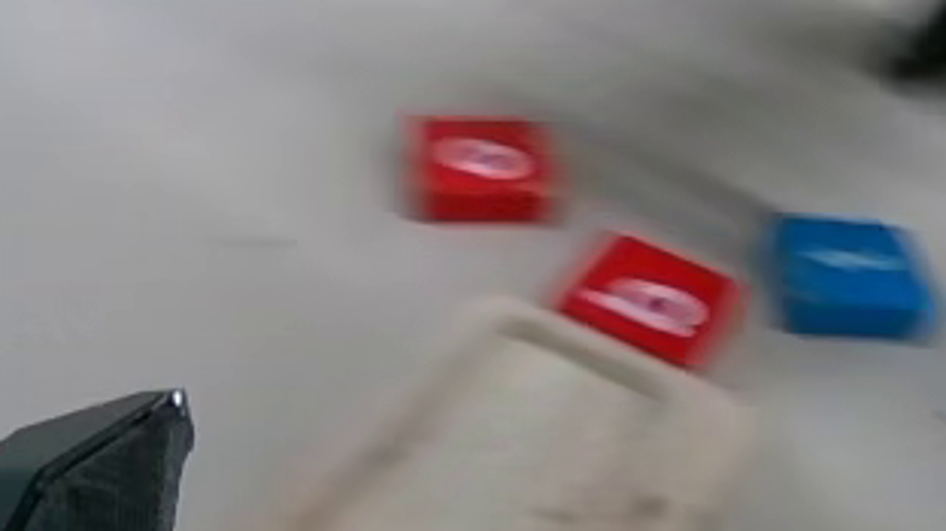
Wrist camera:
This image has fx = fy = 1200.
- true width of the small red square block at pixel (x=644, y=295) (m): 0.031
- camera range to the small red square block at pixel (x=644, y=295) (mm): 241
